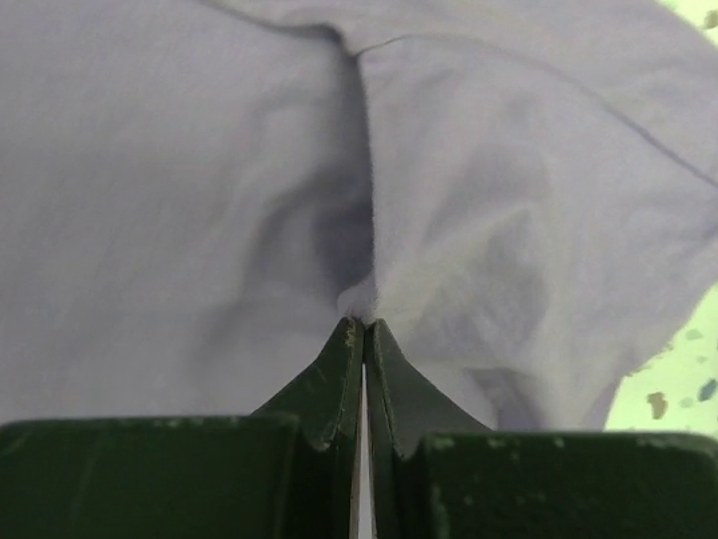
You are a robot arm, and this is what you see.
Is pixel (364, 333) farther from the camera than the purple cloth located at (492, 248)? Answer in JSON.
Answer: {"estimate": false}
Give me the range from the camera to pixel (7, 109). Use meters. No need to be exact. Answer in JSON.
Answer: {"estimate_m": 0.15}
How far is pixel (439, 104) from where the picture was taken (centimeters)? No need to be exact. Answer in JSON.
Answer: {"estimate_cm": 19}
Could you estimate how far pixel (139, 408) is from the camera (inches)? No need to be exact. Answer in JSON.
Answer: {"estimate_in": 7}
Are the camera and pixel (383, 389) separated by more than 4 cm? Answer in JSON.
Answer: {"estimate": true}
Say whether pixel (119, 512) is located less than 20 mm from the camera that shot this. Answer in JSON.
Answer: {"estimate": false}
